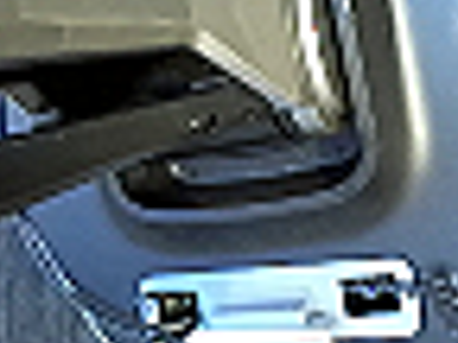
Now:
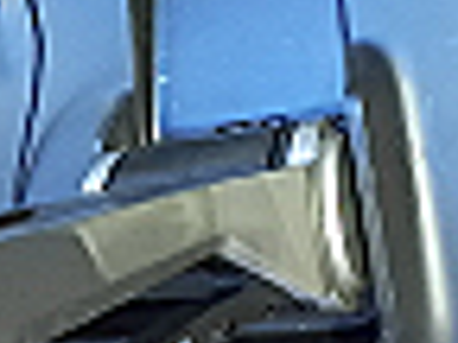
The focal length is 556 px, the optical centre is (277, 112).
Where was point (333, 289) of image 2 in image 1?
[313, 104]
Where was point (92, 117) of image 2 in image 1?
out of view
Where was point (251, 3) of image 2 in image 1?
out of view
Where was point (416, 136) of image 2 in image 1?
out of view
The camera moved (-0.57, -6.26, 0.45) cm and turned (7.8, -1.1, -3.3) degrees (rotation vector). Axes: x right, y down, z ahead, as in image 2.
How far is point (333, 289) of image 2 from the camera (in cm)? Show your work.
Same point in image 1: (313, 104)
Lens distortion: small
Without the rotation = (313, 104) rotated by (-7.8, 1.1, 3.3) degrees = (322, 182)
Disparity in y = 182 − 289 = -107 px
Pixels from centre = 182 − 112 = 70 px
Depth = (focal length × move down − pixels from centre × move ahead) ÷ disparity = (556 × (-6.26) − 70 × 0.45) ÷ (-107) = (-3480.56 − 31.5) ÷ (-107) = -3512.06 ÷ (-107) = 32.8 cm
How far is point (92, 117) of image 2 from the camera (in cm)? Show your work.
Same point in image 1: out of view, so can't triangulate
Depth by eye ≈ 50.1 cm
